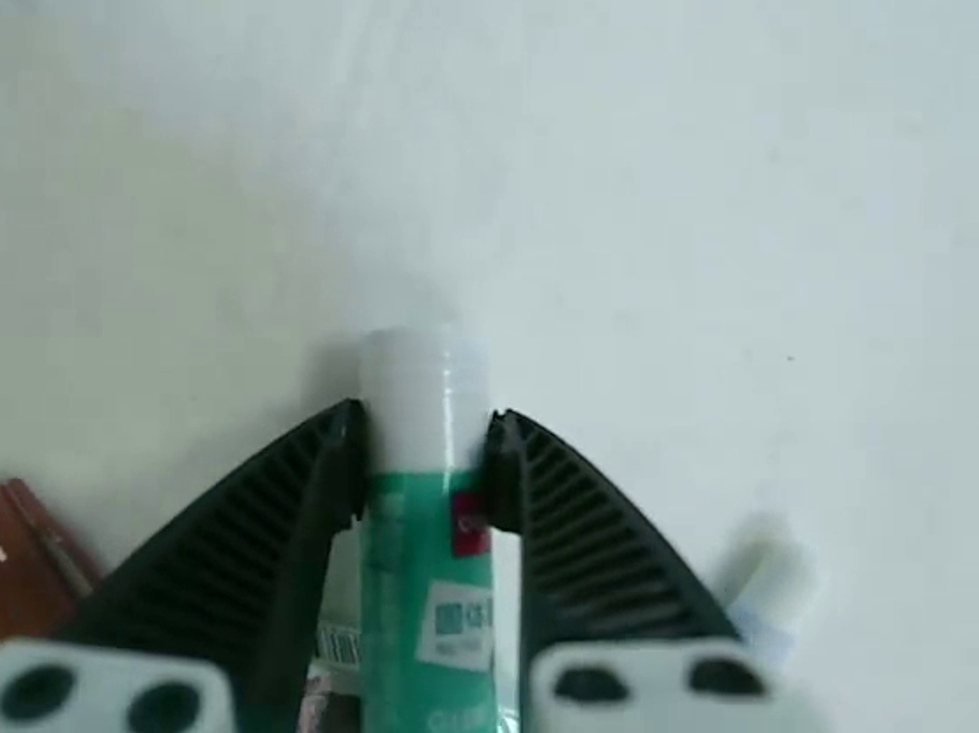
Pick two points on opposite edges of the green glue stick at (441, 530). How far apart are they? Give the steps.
Actual size ≈ 2.0 cm
Opposite edges: (363, 530), (488, 530)
Apparent size = 488 - 363 = 125 px
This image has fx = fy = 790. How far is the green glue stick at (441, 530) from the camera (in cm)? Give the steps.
Distance from the camera = focal length × actual size / apparent size = 790 × 2.0 / 125 = 12.6 cm
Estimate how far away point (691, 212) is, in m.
0.147
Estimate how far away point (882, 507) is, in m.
0.162
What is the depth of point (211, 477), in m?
0.136
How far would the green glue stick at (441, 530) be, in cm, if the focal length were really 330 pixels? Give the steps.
Distance from the camera = focal length × actual size / apparent size = 330 × 2.0 / 125 = 5.3 cm
